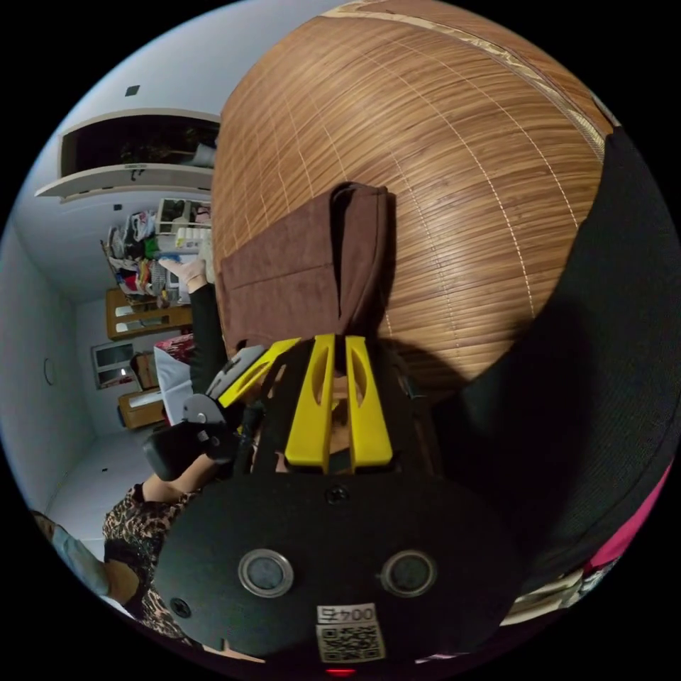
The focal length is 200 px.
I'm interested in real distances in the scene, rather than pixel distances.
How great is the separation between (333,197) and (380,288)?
0.13 meters

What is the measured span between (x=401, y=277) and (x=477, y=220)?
0.10 m

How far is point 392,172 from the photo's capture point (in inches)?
7.01

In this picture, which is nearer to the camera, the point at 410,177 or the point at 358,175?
the point at 410,177

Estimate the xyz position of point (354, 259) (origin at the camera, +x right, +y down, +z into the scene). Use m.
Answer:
(0.015, -0.100, 0.219)

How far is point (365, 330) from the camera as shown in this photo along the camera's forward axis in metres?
0.25

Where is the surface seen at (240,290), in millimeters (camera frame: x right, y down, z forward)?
(-249, -134, 438)

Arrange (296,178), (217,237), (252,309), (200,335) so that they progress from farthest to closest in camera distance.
(200,335)
(217,237)
(252,309)
(296,178)

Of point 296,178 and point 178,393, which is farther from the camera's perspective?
point 178,393

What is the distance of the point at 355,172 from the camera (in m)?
0.21

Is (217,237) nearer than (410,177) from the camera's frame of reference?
No

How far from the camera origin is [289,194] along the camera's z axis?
0.30 m

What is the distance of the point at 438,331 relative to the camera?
0.20 meters

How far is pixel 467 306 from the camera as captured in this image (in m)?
0.17

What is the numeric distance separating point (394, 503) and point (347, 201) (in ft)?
0.92

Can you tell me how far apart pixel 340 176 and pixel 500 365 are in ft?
1.02

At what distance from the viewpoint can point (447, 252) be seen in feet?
0.56

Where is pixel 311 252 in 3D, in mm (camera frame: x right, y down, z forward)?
(-41, -127, 254)

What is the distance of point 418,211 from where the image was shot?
0.575 feet

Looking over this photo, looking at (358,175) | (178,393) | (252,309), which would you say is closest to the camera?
(358,175)

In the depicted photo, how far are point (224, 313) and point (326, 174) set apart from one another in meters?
0.49

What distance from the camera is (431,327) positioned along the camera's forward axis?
0.658ft

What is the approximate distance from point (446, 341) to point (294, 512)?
0.20 metres
